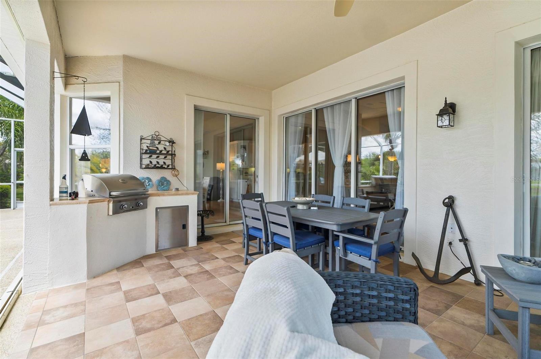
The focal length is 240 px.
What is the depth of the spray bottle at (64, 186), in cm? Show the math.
Edge pixels: (63, 174), (63, 199)
Actual size ≈ 27.9 cm
Apparent size = 199 - 174 = 25 px
Distance = focal length · actual size / apparent size = 240 · 27.9 / 25 = 267.8 cm
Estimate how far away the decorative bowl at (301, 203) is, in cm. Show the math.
Edge pixels: (291, 200), (314, 200)
Actual size ≈ 34.4 cm
Apparent size = 314 - 291 = 23 px
Distance = focal length · actual size / apparent size = 240 · 34.4 / 23 = 359.0 cm
